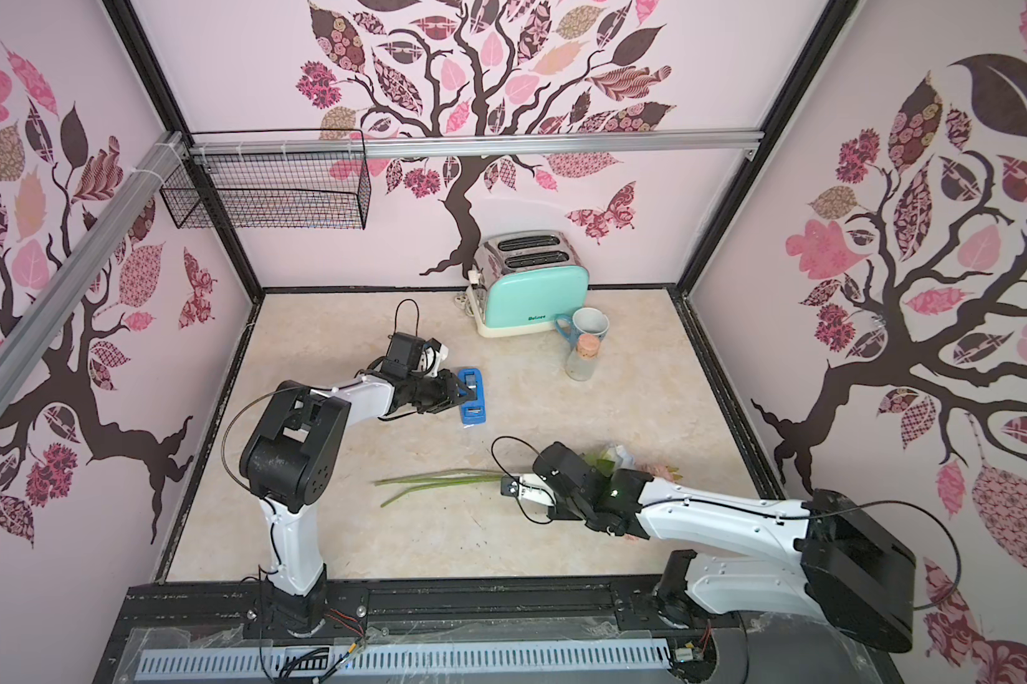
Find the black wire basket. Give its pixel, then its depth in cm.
(252, 182), 96.3 cm
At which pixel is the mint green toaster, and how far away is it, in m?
(520, 281), 1.004 m
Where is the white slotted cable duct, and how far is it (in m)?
(624, 652), 0.718 m
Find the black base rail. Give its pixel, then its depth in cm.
(612, 608), 75.7 cm
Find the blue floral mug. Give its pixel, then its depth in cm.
(592, 320), 105.8 cm
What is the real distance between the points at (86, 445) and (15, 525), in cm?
13.6
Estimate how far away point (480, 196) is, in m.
1.078
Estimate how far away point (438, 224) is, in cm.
113.4
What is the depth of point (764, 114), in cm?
92.0
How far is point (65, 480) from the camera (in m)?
0.659
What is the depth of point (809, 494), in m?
0.866
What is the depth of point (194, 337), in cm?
100.4
